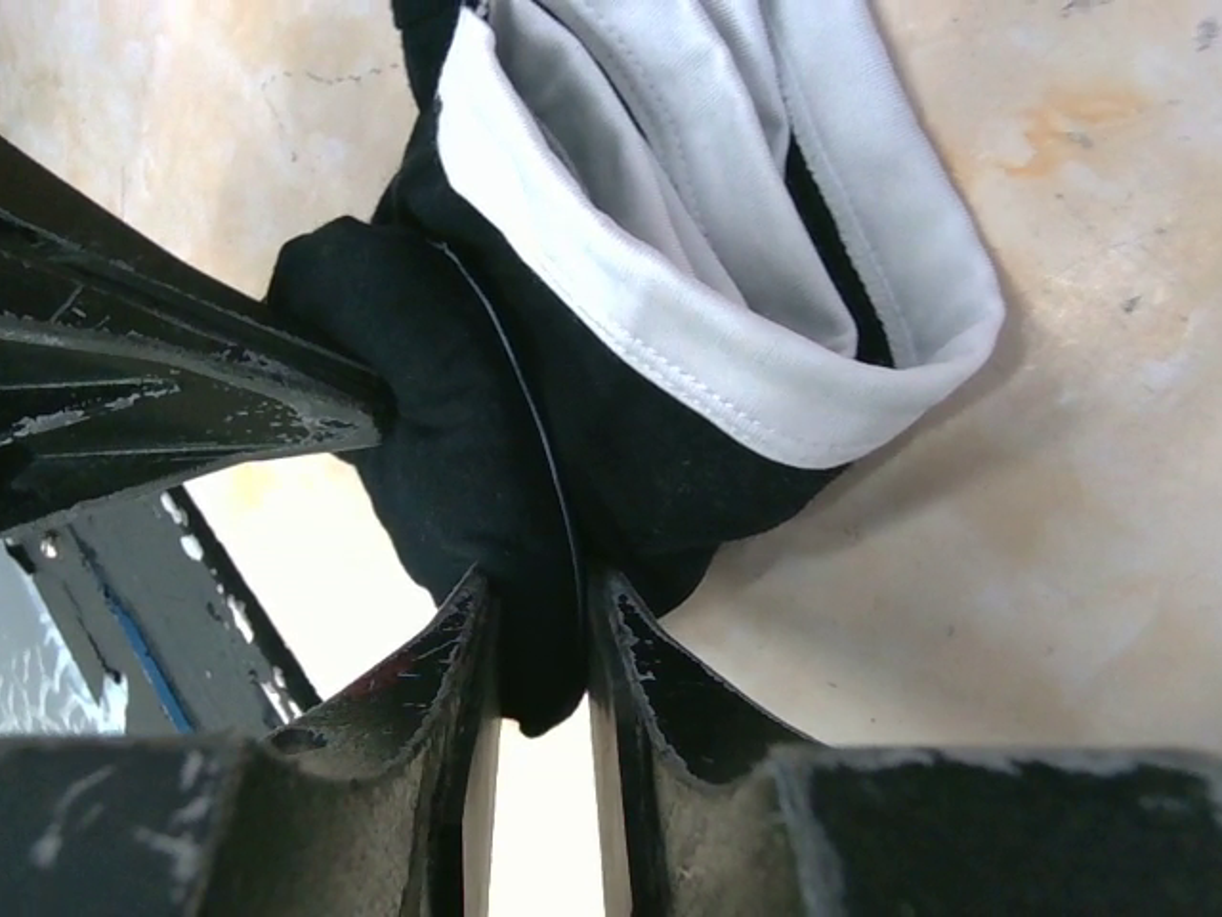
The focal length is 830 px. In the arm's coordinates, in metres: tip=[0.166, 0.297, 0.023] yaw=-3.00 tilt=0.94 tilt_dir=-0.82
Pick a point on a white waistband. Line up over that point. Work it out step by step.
White waistband: at (758, 363)
Spot straight below the gripper: (599, 561)
Error right in the picture ≈ 0.050 m
Error up in the picture ≈ 0.040 m
Picture right, in the arm's axes = (cos(yaw), sin(yaw)) = (cos(-3.00), sin(-3.00)) = (-0.990, -0.141)
Picture up, in the arm's axes = (-sin(yaw), cos(yaw)) = (0.141, -0.990)
Move = error right * picture right + error up * picture up = 0.050 * (-0.990, -0.141) + 0.040 * (0.141, -0.990) = (-0.044, -0.047) m
Goal = tip + move = (0.166, 0.297) + (-0.044, -0.047) = (0.122, 0.250) m
Length of the move = sqrt((-0.044)^2 + (-0.047)^2) = 0.064 m
Lined up already (within 0.02 m)? 0.064 >= 0.02, so no
